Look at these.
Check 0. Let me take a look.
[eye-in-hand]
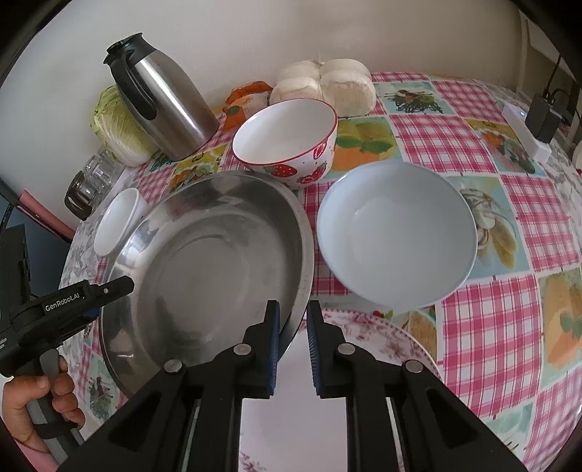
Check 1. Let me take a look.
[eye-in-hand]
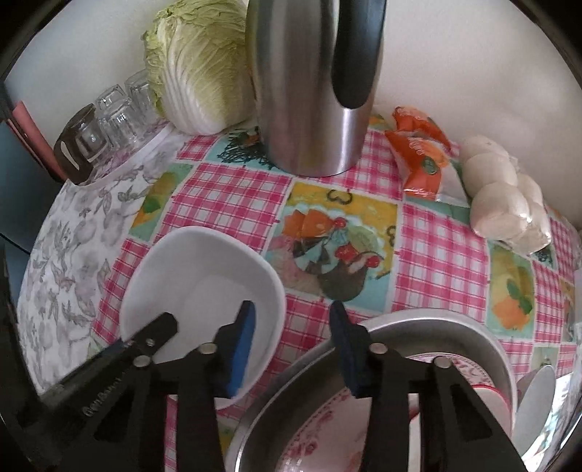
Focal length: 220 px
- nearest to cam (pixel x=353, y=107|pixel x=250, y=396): pixel x=353, y=107
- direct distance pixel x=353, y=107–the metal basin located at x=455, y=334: 6.5 in
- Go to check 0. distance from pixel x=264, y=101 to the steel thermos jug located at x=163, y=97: 6.6 in
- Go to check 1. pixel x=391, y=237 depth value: 7.8 in
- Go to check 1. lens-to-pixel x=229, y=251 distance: 5.5 in
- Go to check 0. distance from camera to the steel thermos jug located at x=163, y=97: 9.9 in
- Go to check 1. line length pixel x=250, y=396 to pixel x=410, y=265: 7.2 in
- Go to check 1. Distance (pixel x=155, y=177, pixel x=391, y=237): 11.6 in
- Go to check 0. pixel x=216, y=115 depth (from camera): 16.0 in
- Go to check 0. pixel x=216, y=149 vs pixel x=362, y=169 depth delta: 6.7 in
